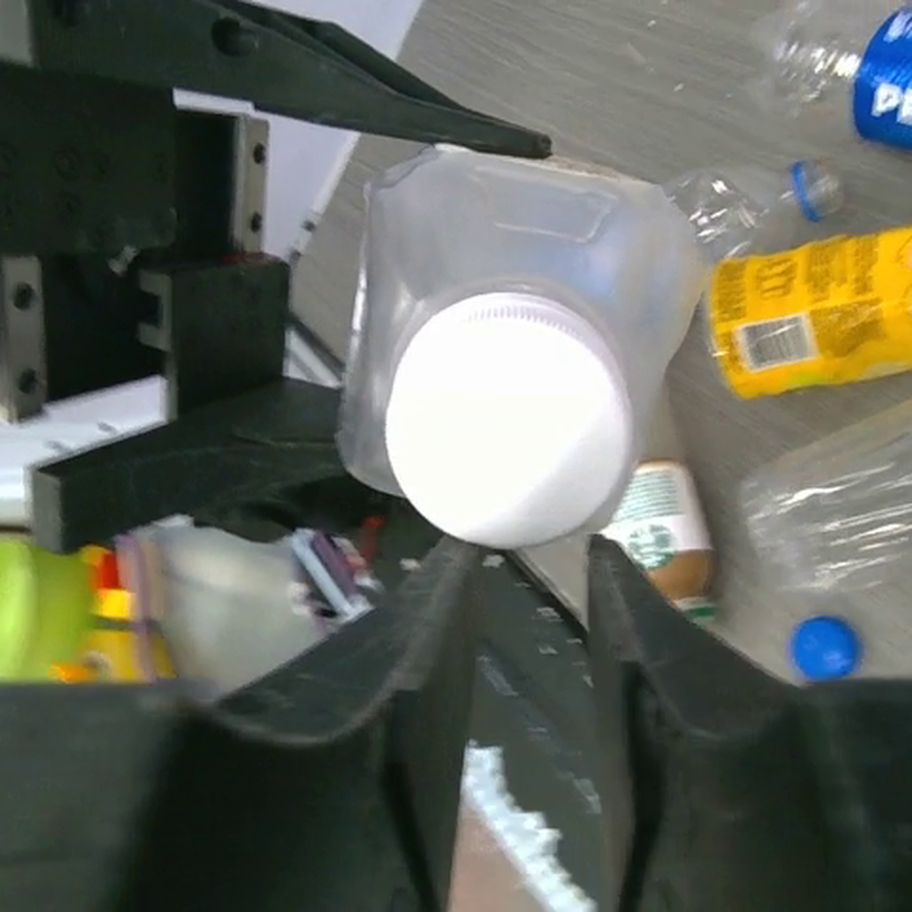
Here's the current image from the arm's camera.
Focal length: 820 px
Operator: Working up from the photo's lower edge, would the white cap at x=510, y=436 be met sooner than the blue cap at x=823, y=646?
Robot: no
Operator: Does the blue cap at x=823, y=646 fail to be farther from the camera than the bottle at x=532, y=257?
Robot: no
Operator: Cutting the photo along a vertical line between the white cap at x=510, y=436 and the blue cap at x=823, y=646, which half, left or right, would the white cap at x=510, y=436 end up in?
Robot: left
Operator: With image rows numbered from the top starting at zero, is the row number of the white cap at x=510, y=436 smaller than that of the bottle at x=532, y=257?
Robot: no
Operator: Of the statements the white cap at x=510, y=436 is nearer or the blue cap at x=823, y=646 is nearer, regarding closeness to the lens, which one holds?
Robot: the white cap is nearer
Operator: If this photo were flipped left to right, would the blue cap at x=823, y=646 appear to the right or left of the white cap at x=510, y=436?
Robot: left
